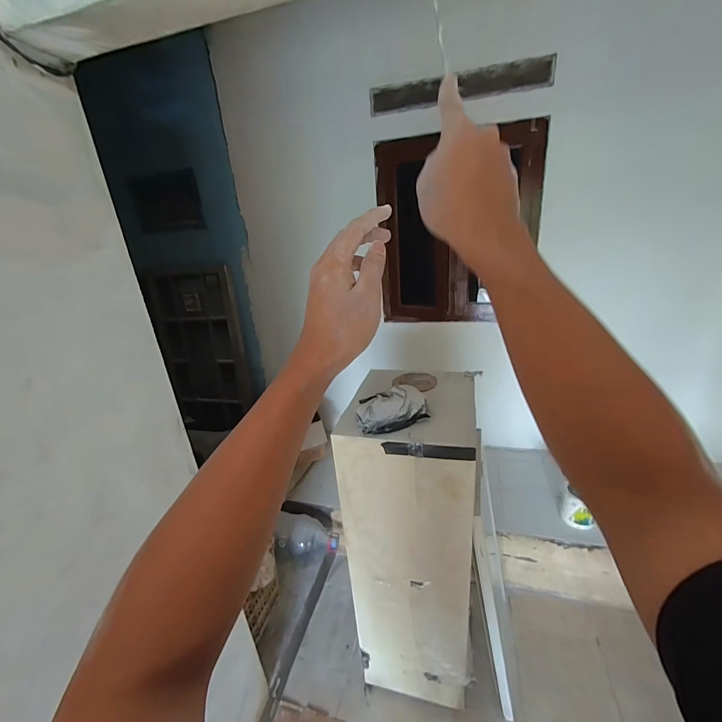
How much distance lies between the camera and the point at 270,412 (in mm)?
265

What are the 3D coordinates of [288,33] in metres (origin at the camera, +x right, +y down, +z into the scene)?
(-0.384, -1.726, 1.824)

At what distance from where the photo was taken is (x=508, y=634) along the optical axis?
1.712 metres

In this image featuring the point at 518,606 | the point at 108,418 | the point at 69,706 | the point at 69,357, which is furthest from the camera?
the point at 518,606

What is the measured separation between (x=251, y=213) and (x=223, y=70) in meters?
0.742

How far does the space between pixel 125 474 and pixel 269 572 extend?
1036 mm

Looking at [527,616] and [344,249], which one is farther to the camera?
[527,616]

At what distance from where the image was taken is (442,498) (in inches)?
41.62

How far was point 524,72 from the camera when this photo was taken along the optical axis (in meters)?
1.673

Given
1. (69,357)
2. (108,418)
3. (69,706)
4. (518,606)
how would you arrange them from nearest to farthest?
(69,706) < (69,357) < (108,418) < (518,606)

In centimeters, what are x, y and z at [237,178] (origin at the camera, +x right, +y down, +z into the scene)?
(-79.7, -117.5, 222.3)

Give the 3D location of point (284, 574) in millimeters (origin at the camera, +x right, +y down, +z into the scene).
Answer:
(-450, 1250, 2022)

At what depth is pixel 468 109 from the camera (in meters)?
1.870

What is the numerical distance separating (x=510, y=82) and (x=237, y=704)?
9.675 ft

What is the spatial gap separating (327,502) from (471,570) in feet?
4.179

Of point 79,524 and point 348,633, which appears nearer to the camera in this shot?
point 79,524

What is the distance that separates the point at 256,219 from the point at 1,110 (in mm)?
1813

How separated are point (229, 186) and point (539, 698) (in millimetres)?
3170

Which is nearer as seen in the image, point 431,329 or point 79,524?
point 79,524

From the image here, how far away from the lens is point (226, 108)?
6.744ft

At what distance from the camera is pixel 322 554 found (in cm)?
196.8

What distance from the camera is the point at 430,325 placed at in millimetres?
2241

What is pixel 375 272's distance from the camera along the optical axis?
30.5cm
